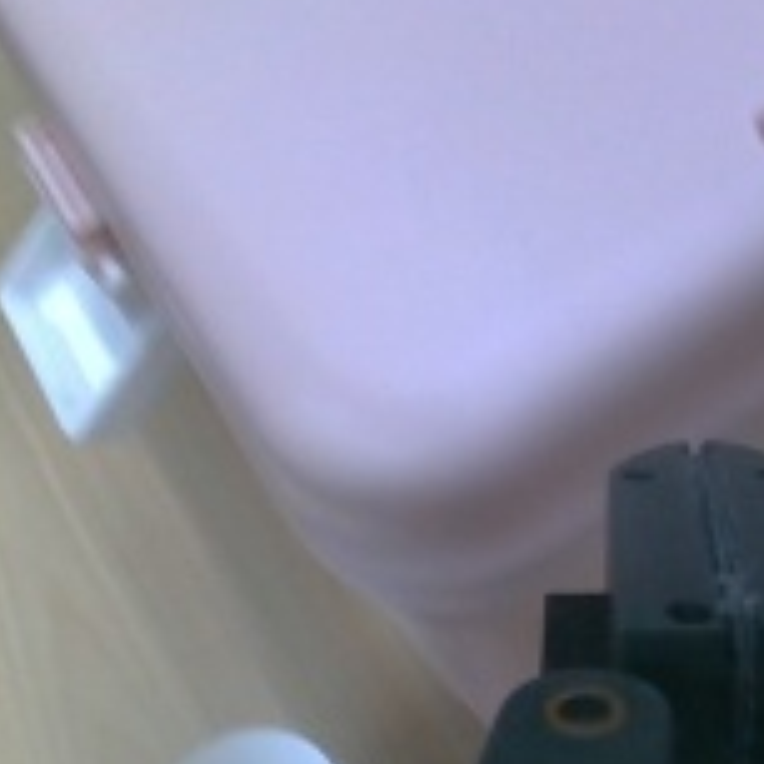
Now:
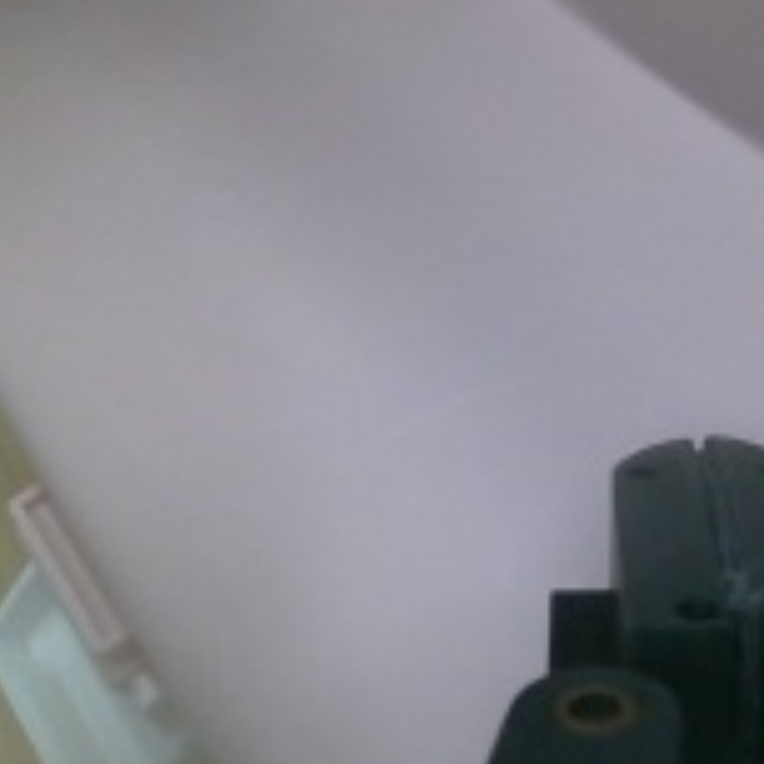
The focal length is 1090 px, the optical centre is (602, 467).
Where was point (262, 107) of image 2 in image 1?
out of view
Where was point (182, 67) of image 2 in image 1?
out of view
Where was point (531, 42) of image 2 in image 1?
out of view
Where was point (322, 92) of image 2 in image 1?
out of view
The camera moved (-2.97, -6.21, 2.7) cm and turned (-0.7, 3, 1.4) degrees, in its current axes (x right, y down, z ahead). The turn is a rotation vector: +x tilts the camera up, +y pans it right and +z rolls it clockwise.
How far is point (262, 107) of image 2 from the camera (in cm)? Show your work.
In image 1: out of view, so can't triangulate
Estimated depth ≈ 16.4 cm
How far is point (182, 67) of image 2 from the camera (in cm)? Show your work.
In image 1: out of view, so can't triangulate
Estimated depth ≈ 16.8 cm
